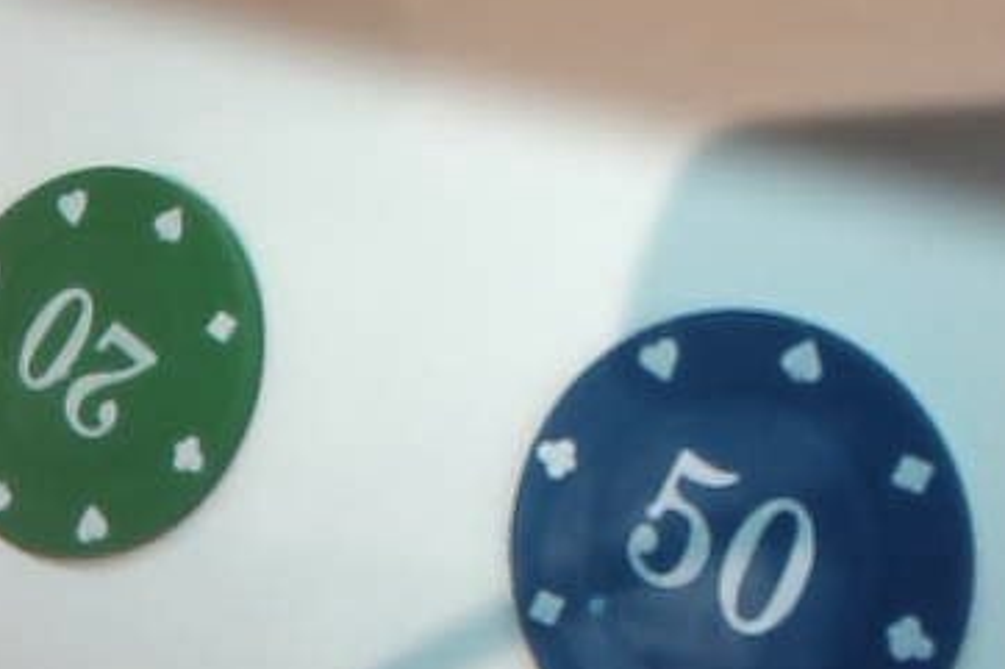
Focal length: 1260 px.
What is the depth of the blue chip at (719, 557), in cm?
10.5
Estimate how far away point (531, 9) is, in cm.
11.8
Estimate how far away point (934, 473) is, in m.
0.10
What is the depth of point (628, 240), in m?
0.11
